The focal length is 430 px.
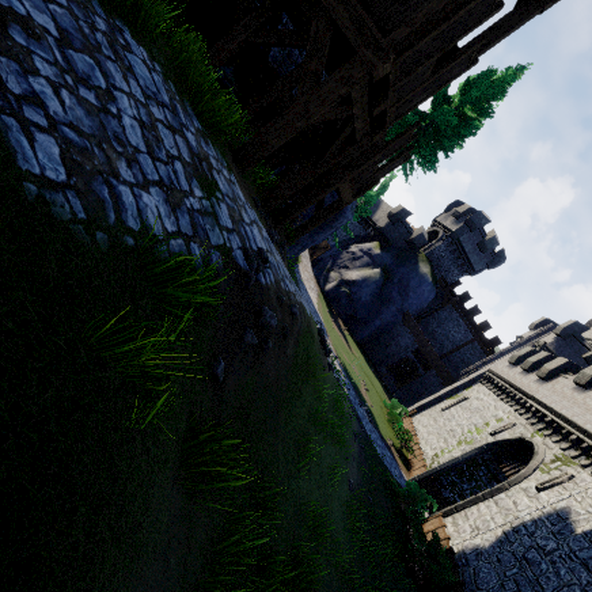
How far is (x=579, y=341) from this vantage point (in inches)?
1637

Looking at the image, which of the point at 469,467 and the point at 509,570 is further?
the point at 469,467

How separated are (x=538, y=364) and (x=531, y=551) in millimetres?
17884

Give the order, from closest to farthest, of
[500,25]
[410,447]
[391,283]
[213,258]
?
[213,258], [500,25], [410,447], [391,283]

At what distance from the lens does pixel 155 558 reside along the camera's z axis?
9.67ft

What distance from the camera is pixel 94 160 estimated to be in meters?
2.95

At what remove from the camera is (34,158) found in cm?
239

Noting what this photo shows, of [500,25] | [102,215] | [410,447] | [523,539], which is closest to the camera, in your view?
[102,215]

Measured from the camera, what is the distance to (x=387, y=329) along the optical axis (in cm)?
4592

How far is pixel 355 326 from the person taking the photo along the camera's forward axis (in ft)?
146

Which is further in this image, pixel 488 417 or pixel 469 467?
pixel 488 417

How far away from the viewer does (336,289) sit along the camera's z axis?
143 ft

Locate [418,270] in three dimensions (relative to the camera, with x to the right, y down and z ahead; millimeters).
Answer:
(12368, -2514, 46825)

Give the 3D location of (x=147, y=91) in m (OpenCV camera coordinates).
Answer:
(-1.56, -2.11, 4.46)

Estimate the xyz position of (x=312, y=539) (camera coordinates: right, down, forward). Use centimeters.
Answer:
(28, 449, 788)

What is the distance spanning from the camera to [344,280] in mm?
44150

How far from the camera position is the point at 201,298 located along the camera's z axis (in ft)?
10.4

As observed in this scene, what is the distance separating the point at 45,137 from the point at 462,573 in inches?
772

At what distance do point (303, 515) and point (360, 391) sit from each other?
21413 millimetres

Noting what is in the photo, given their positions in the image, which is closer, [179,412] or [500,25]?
[179,412]

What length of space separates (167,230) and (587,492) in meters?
20.0

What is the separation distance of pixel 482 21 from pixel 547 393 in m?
23.8

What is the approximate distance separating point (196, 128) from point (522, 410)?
27.4 meters
